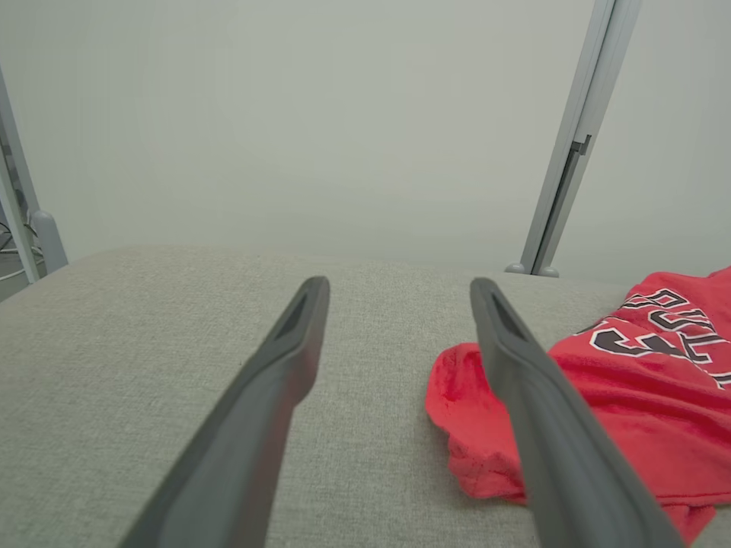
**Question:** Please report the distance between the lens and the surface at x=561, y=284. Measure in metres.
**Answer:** 0.414 metres

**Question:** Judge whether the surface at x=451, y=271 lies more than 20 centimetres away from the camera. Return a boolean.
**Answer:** true

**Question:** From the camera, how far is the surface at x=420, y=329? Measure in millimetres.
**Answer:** 321 millimetres

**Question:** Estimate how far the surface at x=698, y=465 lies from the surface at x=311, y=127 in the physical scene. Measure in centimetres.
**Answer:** 66.5 centimetres

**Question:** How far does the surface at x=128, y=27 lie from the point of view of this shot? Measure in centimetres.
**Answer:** 62.9 centimetres

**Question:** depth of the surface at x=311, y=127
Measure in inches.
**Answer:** 26.2 inches

